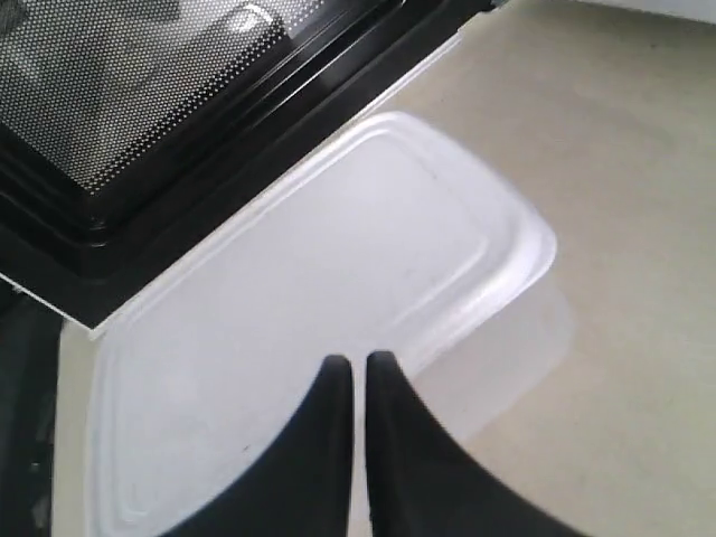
Prompt: Which is farther away in this picture, the spot at (x=407, y=512) or the spot at (x=609, y=444)?
Response: The spot at (x=609, y=444).

Prompt: Is the spot at (x=461, y=464) set back farther from the camera than the spot at (x=19, y=114)? Answer yes or no.
Response: No.

Prompt: how far is it the spot at (x=407, y=512) to the spot at (x=305, y=68)
Roughly is fine.
Response: 307 mm.

Prompt: Give the depth of the spot at (x=544, y=439) relative to the camera. Roughly is fine.
Response: 188 mm.

